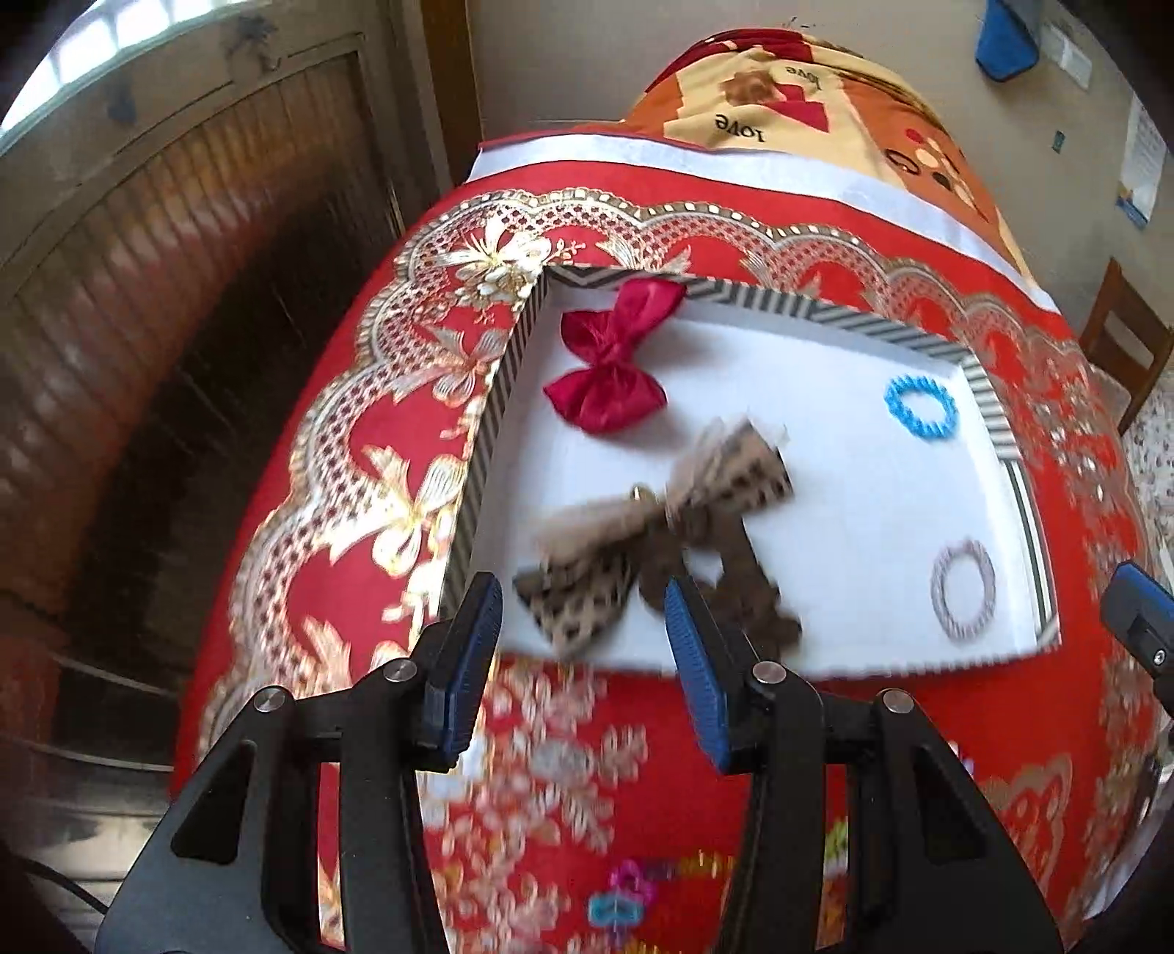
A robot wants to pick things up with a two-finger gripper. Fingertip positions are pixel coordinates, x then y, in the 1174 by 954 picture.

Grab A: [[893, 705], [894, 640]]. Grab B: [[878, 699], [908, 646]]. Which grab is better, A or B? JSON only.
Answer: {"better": "A", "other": "slips"}

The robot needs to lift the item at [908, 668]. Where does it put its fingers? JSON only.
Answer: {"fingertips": [[897, 635], [908, 711]]}

